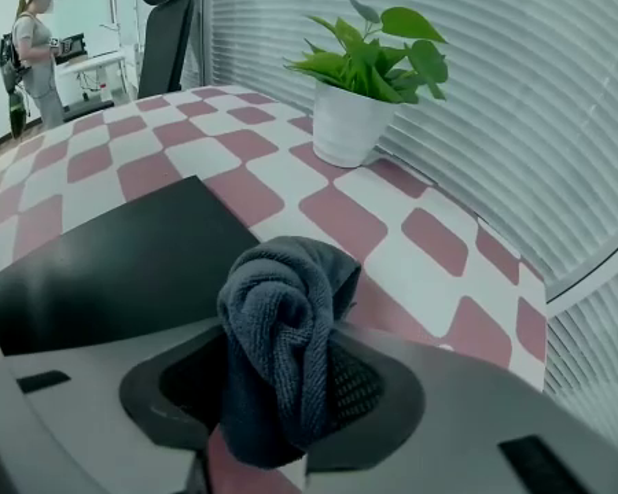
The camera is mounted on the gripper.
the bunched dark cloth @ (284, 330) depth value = 8.9 cm
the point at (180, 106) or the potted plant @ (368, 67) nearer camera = the potted plant @ (368, 67)
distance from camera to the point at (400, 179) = 28.5 cm
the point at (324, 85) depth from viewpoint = 18.2 cm
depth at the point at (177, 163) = 19.8 cm
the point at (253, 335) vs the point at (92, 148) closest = the point at (253, 335)
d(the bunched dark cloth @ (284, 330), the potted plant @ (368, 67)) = 23.3 cm
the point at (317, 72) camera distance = 18.1 cm
